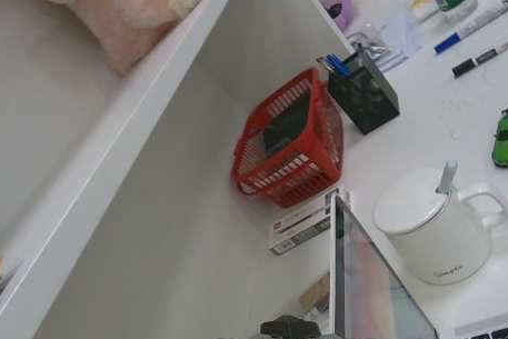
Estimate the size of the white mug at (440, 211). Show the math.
Actual span ≈ 11.4 cm
Edge pixels: (413, 174), (481, 266)
Apparent span = sqrt((481 - 413)^2 + (266 - 174)^2) = 114 px
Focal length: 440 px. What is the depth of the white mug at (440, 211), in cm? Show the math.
Depth = focal length * actual span / apparent span = 440 * 11.4 / 114 = 44.0 cm
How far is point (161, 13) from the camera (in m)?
0.51
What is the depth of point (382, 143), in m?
0.69
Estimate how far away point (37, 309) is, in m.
0.20
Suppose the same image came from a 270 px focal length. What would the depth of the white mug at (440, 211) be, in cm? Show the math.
Depth = focal length * actual span / apparent span = 270 * 11.4 / 114 = 27.0 cm
